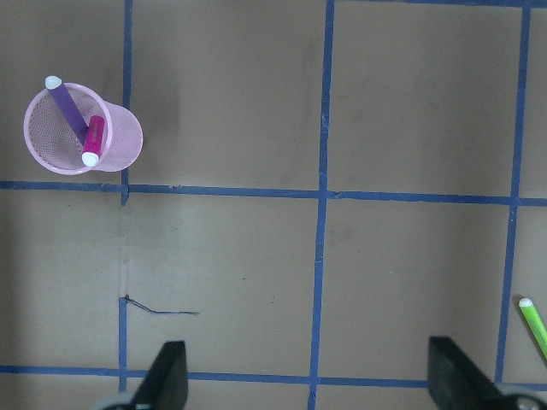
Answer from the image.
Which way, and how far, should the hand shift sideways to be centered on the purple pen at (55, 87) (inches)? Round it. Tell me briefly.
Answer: Roughly 8 inches to the left.
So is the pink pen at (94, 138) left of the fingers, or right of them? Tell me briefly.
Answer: left
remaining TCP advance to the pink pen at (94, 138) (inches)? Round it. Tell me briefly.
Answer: Around 10 inches forward.
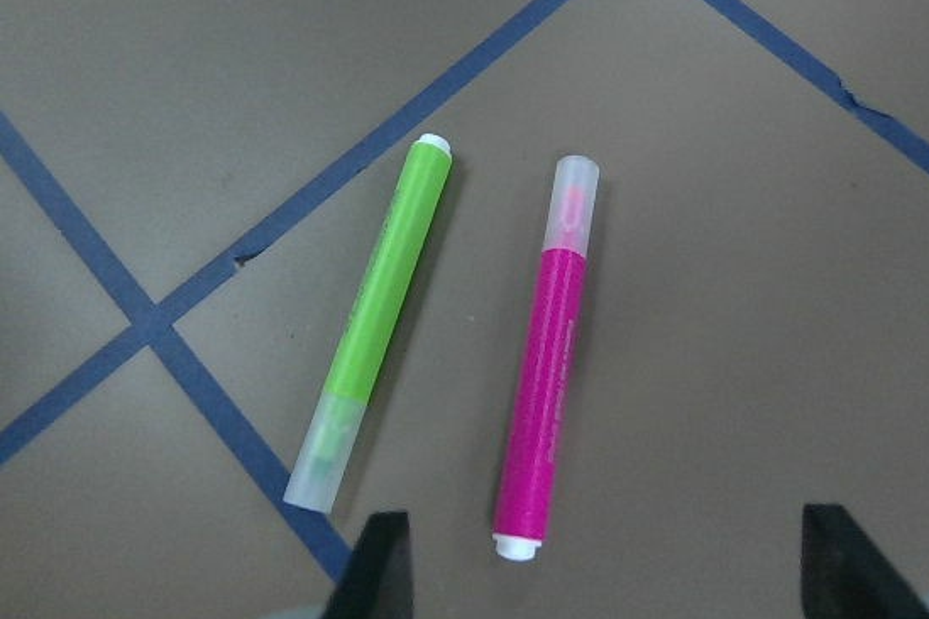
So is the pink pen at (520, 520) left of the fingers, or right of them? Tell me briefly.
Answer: left
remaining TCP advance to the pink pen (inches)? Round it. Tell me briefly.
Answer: Around 3 inches forward.
